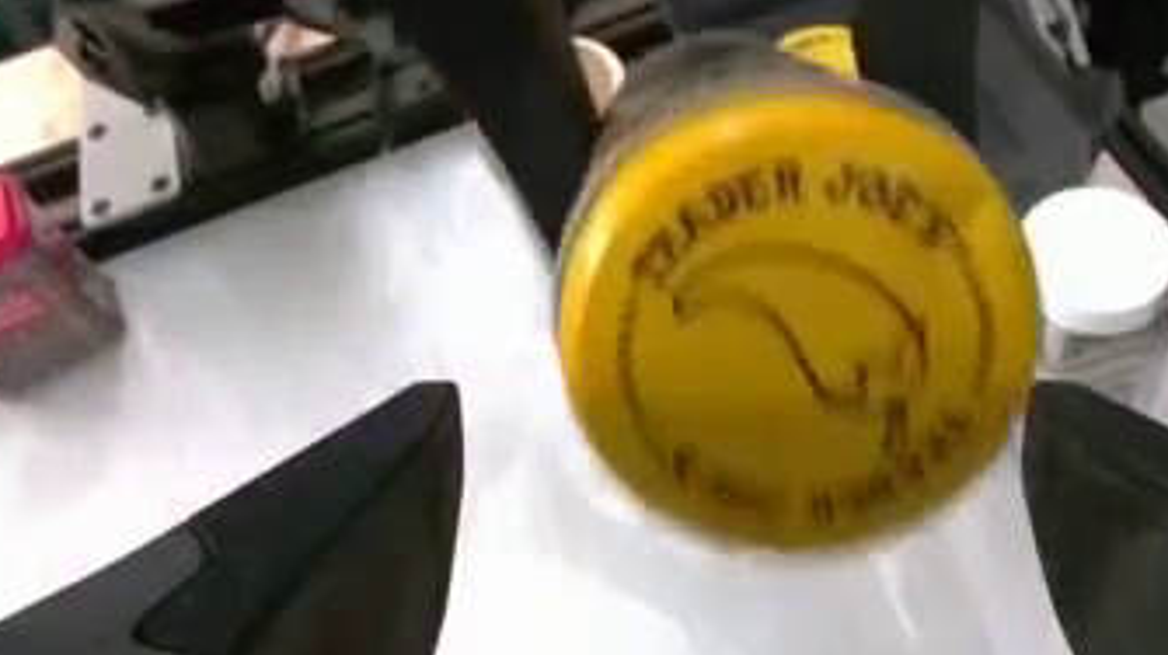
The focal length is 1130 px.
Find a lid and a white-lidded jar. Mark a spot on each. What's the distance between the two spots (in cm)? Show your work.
Lid: pixel (796, 273), depth ~ 10.8 cm
White-lidded jar: pixel (1100, 235), depth ~ 32.8 cm
Offset across the image ~ 11.7 cm
Depth offset = 32.8 - 10.8 = 22.0 cm
Distance = sqrt(offset across the image**2 + depth offset**2) = sqrt(11.7**2 + 22.0**2) = 24.9 cm
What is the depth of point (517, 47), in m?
0.149
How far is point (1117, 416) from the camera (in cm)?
9.6
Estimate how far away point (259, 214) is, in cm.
54.7
